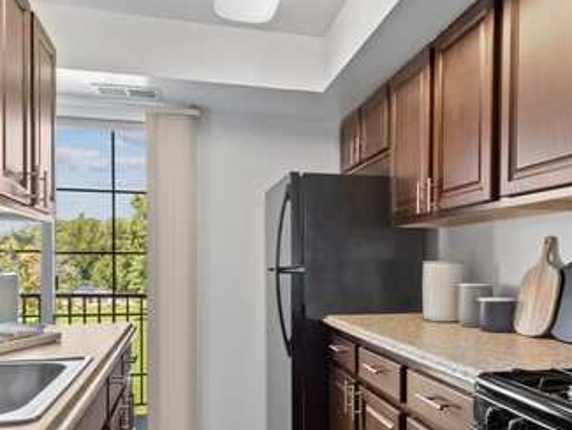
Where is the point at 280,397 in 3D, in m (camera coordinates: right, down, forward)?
(-0.03, 1.02, 2.88)

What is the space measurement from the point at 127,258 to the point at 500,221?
2305 millimetres

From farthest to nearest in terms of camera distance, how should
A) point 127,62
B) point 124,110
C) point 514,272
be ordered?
point 124,110
point 127,62
point 514,272

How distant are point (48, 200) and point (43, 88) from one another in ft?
1.51

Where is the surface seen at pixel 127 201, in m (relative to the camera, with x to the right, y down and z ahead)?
(-1.01, -0.07, 3.48)

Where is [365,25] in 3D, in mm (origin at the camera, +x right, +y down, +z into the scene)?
(343, -801, 2345)

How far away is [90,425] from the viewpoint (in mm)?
1364

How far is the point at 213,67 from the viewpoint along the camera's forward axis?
9.43ft

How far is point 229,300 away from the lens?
341cm

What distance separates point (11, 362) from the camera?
1.56 metres

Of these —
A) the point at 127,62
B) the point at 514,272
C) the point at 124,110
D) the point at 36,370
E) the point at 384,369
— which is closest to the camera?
the point at 36,370

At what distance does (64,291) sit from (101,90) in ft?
4.30

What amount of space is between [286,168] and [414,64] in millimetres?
1269

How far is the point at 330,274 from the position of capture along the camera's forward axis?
259cm

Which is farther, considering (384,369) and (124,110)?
(124,110)

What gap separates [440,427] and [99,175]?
8.85 feet

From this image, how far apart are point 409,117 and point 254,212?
1.32 m

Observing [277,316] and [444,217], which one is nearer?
[444,217]

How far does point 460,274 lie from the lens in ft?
7.76

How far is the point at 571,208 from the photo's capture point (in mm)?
1893

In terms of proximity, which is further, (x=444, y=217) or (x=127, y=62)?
(x=127, y=62)

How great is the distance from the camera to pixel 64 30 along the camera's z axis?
2720 mm

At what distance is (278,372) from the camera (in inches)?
116
